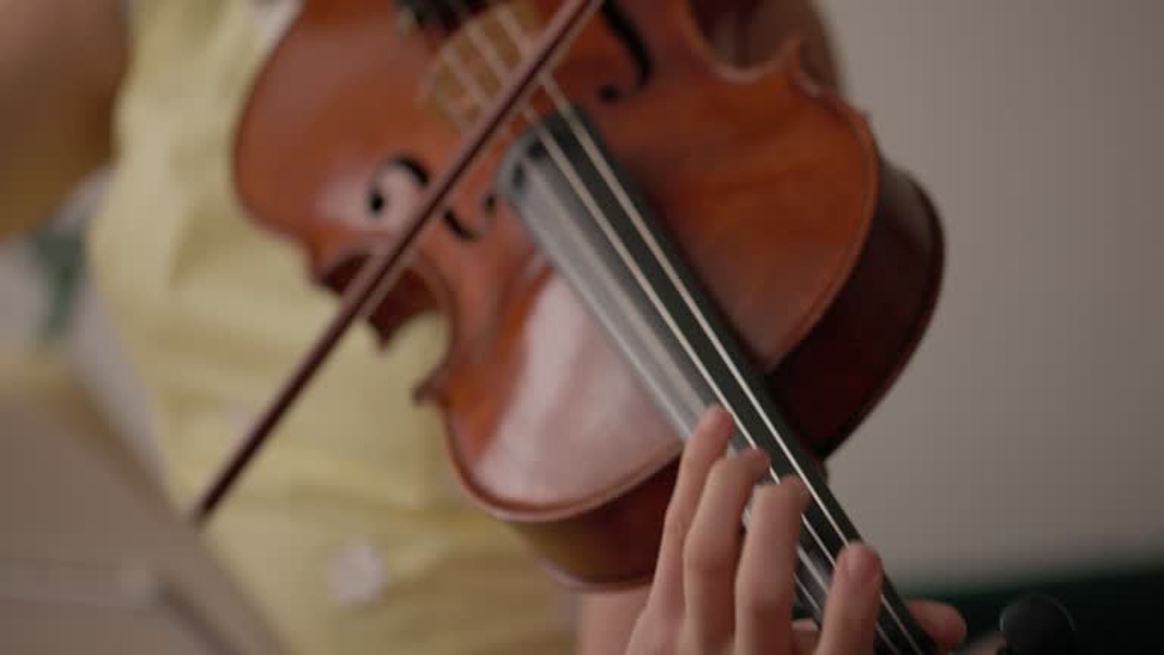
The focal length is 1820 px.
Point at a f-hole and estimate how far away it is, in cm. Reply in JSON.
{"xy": [417, 179], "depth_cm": 74.2}
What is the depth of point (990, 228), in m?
0.846
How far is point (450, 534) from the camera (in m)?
0.876
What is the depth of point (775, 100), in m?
0.639
